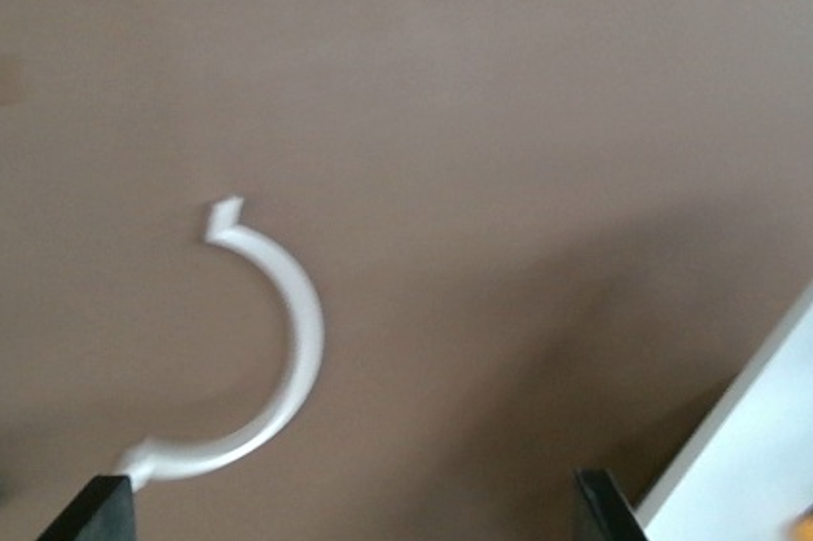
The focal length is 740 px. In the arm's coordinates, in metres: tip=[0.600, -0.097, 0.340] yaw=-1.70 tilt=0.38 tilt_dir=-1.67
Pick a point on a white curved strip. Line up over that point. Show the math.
White curved strip: pixel (157, 459)
Spot straight below the gripper: (194, 268)
Offset right in the image ≈ -0.030 m
Offset up in the image ≈ -0.121 m
Image right, in the arm's axes = (cos(yaw), sin(yaw)) = (cos(-1.70), sin(-1.70)) = (-0.129, -0.992)
Image up, in the arm's axes = (-sin(yaw), cos(yaw)) = (0.992, -0.129)
Move = offset right × image right + offset up × image up = -0.030 × (-0.129, -0.992) + (-0.121) × (0.992, -0.129) = (-0.116, 0.045) m
Target = tip + move = (0.600, -0.097) + (-0.116, 0.045) = (0.484, -0.052) m
Length of the move = √((-0.116)² + 0.045²) = 0.124 m
Lined up to begin with (within 0.02 m)? 0.124 ≥ 0.02, so no
